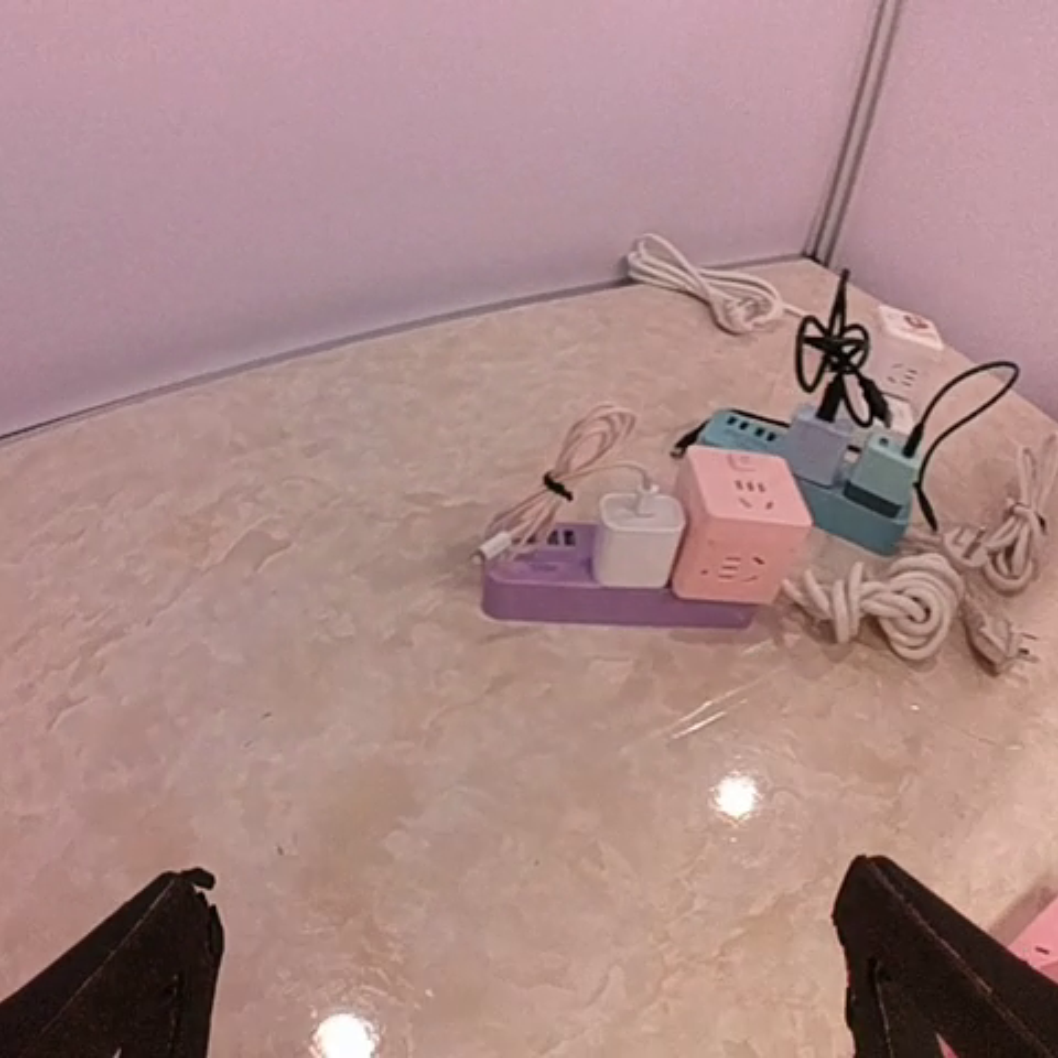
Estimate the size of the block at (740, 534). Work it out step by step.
Physical size ≈ 7.9 cm
Endpoints: (735, 600), (747, 453)
Size in the image = √((747 - 735)² + (600 - 453)²) = 147 px
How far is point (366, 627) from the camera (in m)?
0.413
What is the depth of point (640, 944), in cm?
29.9
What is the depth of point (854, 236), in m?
0.933
